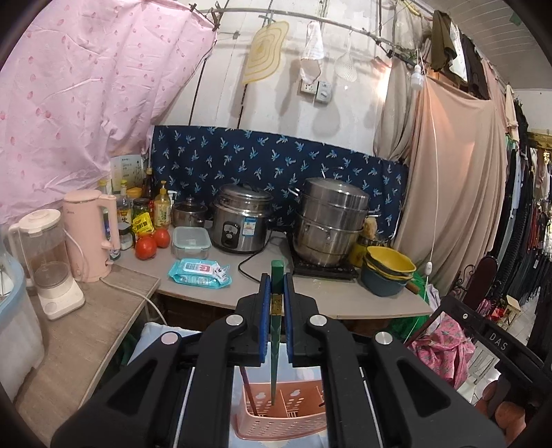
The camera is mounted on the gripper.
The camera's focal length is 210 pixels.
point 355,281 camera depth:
84.7 cm.
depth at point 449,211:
95.6 cm.
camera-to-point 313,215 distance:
78.1 cm.
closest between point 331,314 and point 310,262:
Point 331,314.
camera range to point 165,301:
69.1 cm.
